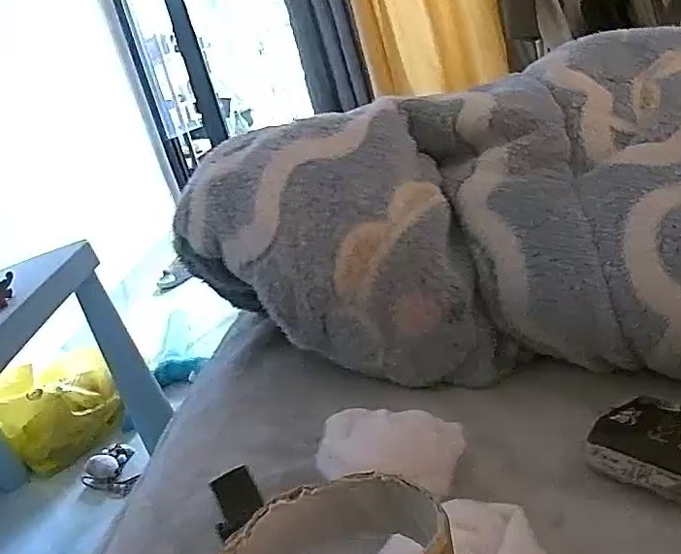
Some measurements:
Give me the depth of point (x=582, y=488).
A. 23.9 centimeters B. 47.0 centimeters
A. 23.9 centimeters
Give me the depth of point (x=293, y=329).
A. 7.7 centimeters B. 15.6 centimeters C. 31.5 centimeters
C. 31.5 centimeters
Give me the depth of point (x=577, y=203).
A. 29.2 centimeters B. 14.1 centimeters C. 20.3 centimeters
A. 29.2 centimeters
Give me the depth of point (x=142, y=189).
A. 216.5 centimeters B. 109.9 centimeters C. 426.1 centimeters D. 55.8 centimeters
A. 216.5 centimeters
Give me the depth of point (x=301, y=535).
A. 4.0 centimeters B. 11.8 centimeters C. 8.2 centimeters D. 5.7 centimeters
B. 11.8 centimeters
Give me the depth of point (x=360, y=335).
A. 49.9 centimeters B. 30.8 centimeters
B. 30.8 centimeters
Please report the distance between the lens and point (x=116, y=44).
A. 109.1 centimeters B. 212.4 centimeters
B. 212.4 centimeters
